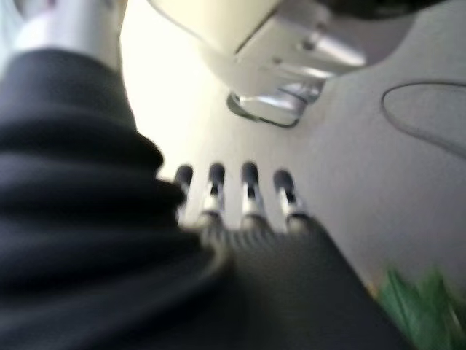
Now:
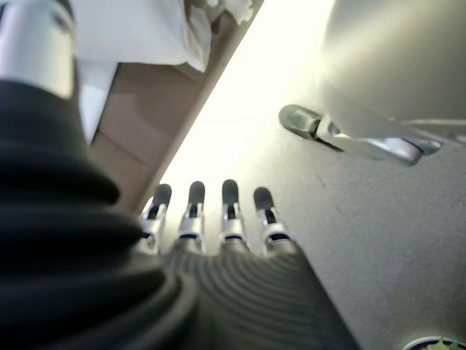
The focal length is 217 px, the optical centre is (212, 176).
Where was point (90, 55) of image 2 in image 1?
out of view
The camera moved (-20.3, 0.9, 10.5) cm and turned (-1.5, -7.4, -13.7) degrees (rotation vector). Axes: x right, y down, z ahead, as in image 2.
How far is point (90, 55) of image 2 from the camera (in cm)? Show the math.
Match in image 1: out of view, so can't triangulate
Estimated depth ≈ 26.0 cm
